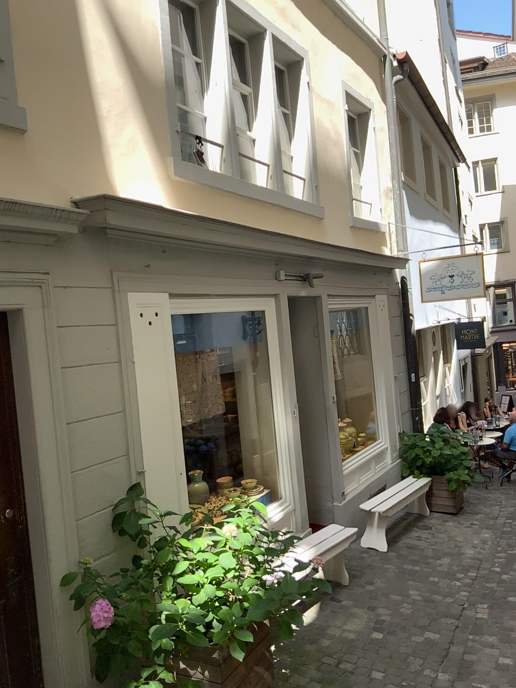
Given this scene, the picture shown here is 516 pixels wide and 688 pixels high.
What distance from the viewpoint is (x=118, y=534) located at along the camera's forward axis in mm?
3395

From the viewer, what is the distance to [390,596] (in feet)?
15.5

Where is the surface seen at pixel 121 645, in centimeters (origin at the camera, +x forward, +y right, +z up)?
(292, -70, -154)

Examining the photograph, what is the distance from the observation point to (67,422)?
3.13 meters

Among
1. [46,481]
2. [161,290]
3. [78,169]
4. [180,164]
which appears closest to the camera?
[46,481]

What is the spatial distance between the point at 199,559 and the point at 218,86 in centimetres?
365

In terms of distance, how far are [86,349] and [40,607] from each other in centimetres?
139

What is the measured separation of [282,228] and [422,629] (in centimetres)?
332

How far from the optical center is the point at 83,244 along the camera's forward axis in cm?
331

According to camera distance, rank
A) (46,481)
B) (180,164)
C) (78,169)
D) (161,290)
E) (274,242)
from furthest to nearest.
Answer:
(274,242) → (180,164) → (161,290) → (78,169) → (46,481)

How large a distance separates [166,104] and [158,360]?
1816 mm

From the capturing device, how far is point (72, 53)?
3.33m

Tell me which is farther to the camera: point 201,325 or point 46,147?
point 201,325

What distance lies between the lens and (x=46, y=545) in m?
3.01

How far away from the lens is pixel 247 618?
285 cm

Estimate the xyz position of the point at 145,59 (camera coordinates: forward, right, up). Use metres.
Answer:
(3.87, -0.77, 1.91)

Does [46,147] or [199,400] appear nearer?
[46,147]

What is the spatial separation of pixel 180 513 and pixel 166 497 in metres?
0.18

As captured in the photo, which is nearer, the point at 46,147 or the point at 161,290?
the point at 46,147

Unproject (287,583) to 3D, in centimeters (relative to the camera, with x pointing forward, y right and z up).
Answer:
(296, 15, -125)

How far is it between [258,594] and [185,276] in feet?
7.27

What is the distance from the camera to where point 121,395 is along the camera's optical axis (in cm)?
355

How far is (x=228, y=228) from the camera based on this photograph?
4.24 m
